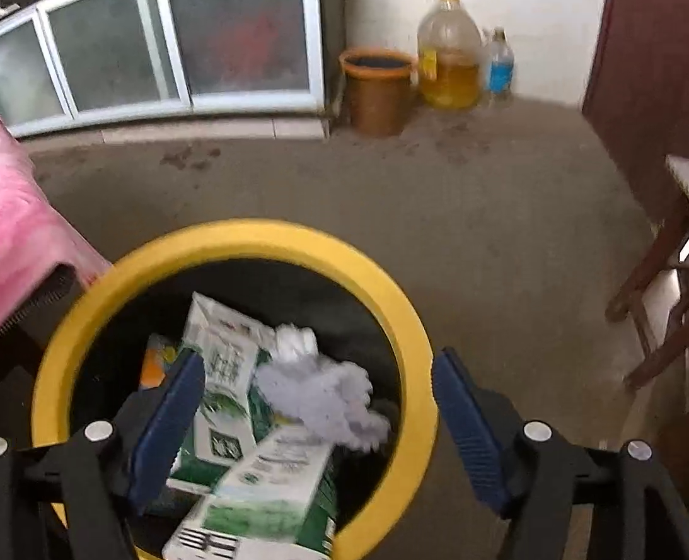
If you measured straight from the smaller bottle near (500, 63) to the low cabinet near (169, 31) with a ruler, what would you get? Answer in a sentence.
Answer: Taking depth into account, the smaller bottle near (500, 63) and the low cabinet near (169, 31) are 130.5 cm apart.
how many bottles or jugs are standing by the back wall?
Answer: there are two of them.
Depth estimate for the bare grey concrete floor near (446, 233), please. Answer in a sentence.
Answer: As far as I can tell, the bare grey concrete floor near (446, 233) is 99.5 cm from the camera.
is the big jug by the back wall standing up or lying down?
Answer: standing upright
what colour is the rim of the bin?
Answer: the rim of the bin is yellow.
